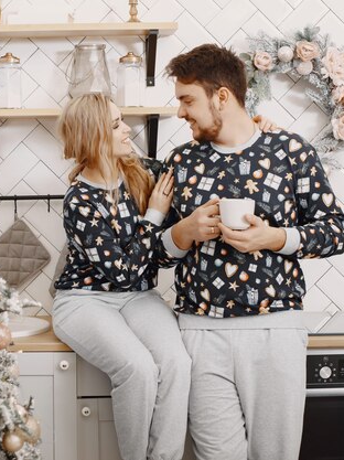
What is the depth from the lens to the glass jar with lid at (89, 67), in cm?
255.3
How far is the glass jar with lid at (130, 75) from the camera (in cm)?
255.7
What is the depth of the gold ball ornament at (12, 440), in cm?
157.5
